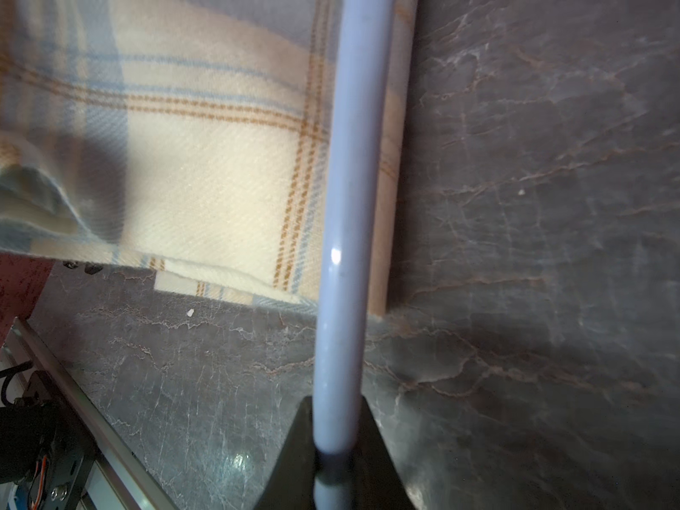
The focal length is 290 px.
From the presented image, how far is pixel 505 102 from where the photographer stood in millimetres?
164

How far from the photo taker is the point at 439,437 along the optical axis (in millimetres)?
134

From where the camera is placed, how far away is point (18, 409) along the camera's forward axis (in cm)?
28.0

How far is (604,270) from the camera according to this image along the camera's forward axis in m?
0.123

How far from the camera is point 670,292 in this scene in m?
0.112

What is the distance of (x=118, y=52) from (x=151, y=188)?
5.3 centimetres

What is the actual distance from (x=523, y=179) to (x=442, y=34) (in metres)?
0.120

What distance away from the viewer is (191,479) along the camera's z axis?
0.196 metres

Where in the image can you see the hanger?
[347, 221]

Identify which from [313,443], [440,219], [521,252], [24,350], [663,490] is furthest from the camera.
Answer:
[24,350]

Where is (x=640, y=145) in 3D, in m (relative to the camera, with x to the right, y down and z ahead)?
(0.131, -0.045, 0.129)

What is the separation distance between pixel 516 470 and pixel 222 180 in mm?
157

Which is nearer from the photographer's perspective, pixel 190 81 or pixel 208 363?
pixel 190 81

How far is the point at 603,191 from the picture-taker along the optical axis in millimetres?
131

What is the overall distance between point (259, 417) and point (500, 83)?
24.0cm

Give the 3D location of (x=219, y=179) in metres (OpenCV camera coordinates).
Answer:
(-0.046, -0.027, 0.108)

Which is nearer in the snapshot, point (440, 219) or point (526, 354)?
point (526, 354)

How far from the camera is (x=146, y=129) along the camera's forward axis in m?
0.110
